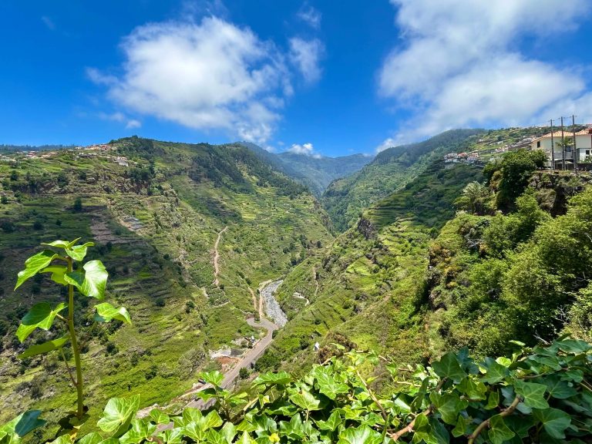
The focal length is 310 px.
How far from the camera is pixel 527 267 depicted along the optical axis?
50.1 feet

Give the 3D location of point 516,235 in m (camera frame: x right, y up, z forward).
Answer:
(15.76, -0.99, 22.96)

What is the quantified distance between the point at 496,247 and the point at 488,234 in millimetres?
1672

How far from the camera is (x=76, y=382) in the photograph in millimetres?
1585

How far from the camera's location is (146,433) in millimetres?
1706

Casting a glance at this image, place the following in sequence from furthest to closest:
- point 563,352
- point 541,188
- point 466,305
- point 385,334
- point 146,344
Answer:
point 146,344, point 385,334, point 541,188, point 466,305, point 563,352

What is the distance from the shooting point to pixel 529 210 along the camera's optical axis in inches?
865

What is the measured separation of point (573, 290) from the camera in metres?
14.0

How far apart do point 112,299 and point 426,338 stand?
6954cm

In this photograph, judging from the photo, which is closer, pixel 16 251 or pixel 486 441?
pixel 486 441

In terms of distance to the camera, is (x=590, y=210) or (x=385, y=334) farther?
(x=385, y=334)

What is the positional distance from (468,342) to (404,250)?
42.0 m

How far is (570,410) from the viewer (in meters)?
1.83

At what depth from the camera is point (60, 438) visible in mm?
1565

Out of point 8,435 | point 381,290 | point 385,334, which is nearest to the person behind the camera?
point 8,435

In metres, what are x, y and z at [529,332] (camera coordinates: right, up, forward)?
(10.50, -5.00, 14.41)

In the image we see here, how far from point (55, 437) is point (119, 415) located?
0.30 metres

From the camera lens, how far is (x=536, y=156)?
1155 inches

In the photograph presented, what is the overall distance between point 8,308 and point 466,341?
8373 cm

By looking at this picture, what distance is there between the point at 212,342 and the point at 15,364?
3861 cm

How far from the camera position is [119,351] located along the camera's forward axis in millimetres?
64549

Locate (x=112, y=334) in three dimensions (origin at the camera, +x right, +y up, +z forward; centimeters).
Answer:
(-4116, -2523, 6728)

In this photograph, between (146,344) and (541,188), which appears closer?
(541,188)
